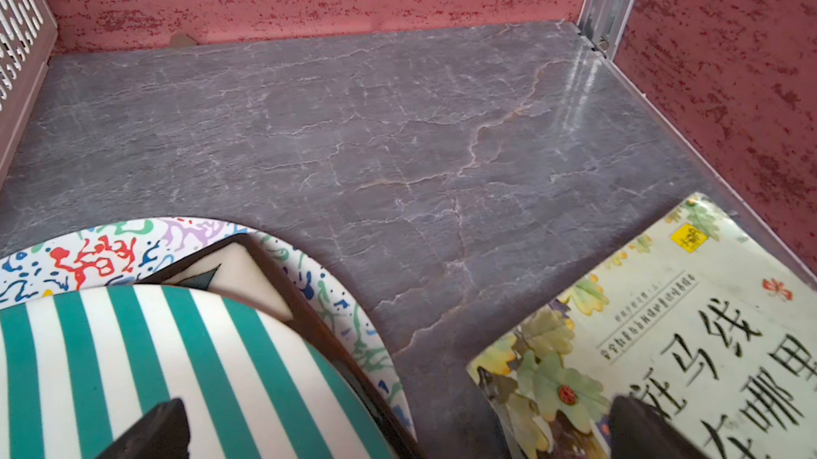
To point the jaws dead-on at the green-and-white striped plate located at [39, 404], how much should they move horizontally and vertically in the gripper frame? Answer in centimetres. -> 13.0 centimetres to the left and 5.6 centimetres down
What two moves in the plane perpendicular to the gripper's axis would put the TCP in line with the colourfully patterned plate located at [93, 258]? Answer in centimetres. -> 15.4 centimetres to the left and 5.1 centimetres down
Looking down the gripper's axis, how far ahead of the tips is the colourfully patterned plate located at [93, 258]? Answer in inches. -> approx. 4.8 inches
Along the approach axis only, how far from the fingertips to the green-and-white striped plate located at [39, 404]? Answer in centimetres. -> approx. 4.7 centimetres
